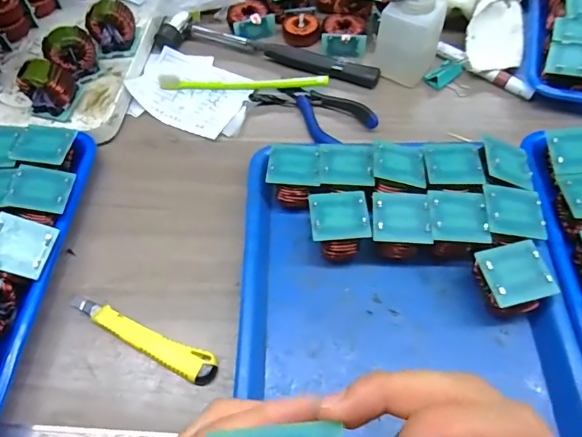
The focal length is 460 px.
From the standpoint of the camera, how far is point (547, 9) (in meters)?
0.552

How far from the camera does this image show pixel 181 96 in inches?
20.67

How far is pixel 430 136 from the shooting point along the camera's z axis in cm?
49.1

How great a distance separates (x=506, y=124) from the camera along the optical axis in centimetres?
49.6

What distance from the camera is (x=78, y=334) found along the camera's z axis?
381 mm

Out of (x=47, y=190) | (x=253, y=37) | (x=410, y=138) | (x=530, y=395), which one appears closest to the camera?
(x=530, y=395)

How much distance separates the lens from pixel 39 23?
0.555m

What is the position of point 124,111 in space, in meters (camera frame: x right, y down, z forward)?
(-0.181, -0.116, 0.502)

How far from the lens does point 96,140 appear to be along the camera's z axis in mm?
480

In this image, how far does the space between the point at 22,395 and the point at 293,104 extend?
14.51 inches

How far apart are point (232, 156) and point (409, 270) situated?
0.690ft

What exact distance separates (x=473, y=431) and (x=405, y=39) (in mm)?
448

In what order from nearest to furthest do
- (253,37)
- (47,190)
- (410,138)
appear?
1. (47,190)
2. (410,138)
3. (253,37)

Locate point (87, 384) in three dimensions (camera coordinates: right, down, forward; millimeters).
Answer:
(-158, 129, 360)

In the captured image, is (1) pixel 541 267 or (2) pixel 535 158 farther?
(2) pixel 535 158

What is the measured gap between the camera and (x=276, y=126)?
0.506m

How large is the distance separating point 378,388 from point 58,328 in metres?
0.332

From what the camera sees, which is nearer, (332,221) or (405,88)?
(332,221)

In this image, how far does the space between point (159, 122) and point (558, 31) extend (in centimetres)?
44.2

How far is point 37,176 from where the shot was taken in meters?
0.409

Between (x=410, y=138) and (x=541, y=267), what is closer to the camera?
(x=541, y=267)

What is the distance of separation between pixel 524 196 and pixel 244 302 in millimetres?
246

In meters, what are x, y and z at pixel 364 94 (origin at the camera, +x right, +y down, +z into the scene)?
(0.081, -0.138, 0.516)
